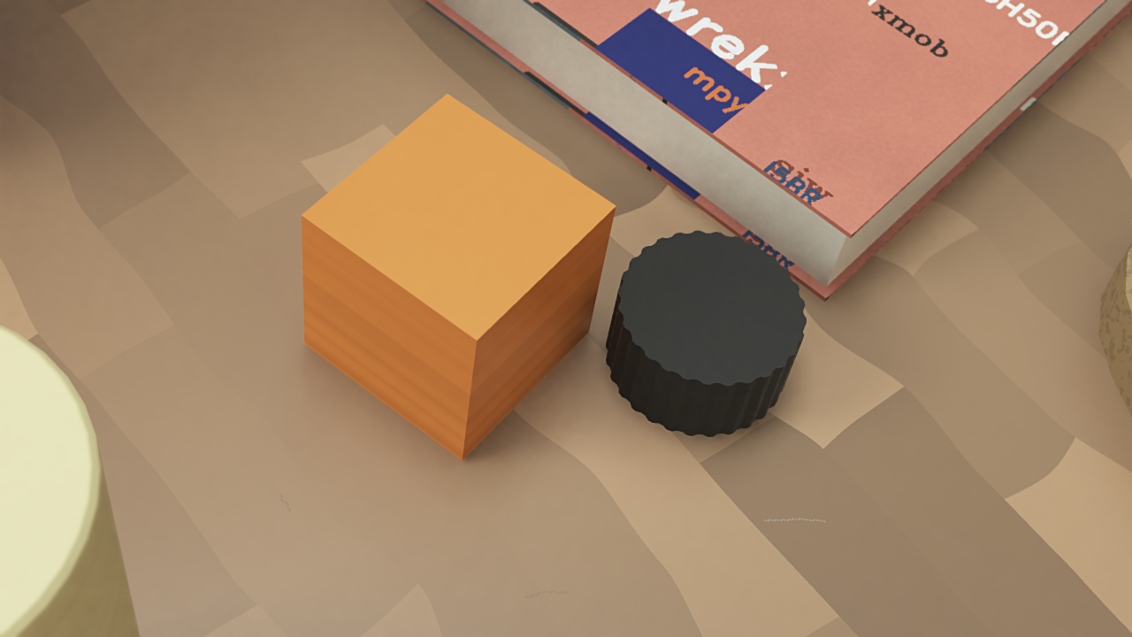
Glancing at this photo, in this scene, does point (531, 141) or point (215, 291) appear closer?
point (215, 291)

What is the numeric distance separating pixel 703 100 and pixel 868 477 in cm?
7.1

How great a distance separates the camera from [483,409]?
10.18 inches

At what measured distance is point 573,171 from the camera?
303 mm

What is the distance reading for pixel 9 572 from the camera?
14.9 cm

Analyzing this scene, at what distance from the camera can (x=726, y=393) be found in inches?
10.32

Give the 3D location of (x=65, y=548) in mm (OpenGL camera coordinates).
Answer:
(-45, -21, -151)

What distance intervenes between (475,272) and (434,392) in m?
0.022

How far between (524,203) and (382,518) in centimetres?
5.3

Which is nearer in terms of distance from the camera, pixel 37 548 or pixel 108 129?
pixel 37 548

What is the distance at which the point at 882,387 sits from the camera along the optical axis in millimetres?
283

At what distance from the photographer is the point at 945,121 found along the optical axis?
0.294m

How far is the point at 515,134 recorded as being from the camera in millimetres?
306

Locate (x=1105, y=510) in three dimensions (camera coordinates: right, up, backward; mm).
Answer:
(88, -31, -273)

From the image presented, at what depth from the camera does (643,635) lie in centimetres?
25.1

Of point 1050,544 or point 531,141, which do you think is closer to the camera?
point 1050,544

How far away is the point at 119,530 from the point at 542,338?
7.1 cm
